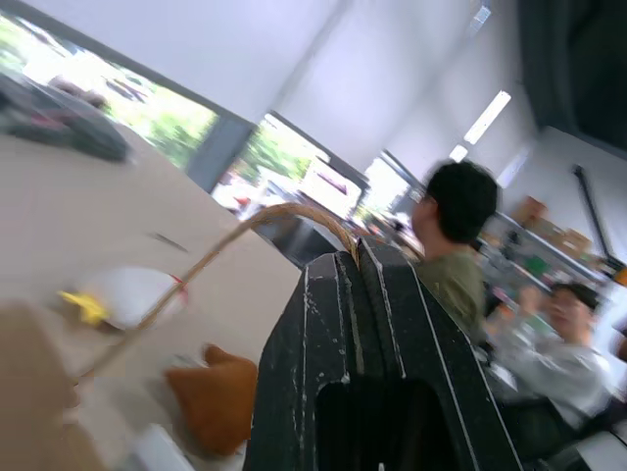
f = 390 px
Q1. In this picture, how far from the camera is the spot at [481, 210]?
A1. Roughly 902 mm.

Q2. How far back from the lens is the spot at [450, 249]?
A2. 930 mm, roughly.

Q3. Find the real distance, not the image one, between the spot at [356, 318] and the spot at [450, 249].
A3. Looks like 920 mm.

